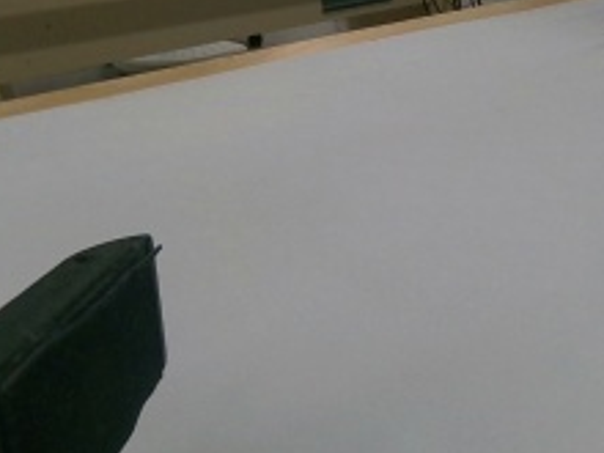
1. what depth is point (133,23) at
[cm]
140.2 cm
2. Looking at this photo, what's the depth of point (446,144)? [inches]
12.4 in
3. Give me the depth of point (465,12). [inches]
22.6 in
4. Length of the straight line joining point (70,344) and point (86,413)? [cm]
1.0 cm
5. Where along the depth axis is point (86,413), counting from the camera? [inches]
3.0 in
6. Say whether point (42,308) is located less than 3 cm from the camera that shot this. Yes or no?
no
